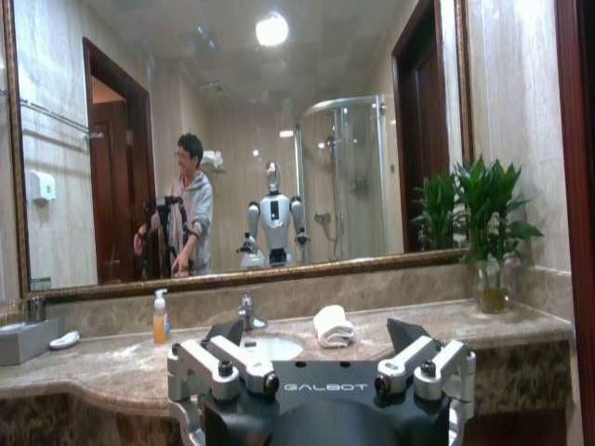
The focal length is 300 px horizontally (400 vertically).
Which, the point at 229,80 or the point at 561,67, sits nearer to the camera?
the point at 561,67

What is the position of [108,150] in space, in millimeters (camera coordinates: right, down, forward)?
(-1670, -507, 2612)

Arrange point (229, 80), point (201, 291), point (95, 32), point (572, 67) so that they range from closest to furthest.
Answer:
point (572, 67) → point (201, 291) → point (95, 32) → point (229, 80)

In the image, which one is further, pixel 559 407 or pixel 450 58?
pixel 450 58

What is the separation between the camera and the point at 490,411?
98.0 centimetres

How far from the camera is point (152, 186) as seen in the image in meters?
2.702

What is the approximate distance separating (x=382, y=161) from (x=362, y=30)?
90.9 cm

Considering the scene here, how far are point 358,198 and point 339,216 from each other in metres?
0.288

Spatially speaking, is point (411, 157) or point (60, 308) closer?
point (60, 308)

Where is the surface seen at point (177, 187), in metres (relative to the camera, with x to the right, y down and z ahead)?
(-1.003, -0.248, 2.453)

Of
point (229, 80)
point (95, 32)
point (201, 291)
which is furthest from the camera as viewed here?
point (229, 80)

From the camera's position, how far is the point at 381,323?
1152mm

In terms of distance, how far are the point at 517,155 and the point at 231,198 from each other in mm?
3137

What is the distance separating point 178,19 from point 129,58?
1.776ft

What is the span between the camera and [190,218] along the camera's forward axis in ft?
7.898

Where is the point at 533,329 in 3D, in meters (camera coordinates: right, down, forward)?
(0.748, 0.245, 0.959)

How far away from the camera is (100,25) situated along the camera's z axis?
2125 mm

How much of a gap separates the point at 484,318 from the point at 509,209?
309mm

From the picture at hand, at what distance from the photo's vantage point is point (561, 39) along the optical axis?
846 millimetres

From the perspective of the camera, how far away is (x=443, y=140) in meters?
1.704

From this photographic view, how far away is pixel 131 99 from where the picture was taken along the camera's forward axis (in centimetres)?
266.4

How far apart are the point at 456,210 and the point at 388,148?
1528mm

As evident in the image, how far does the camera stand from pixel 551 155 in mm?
997
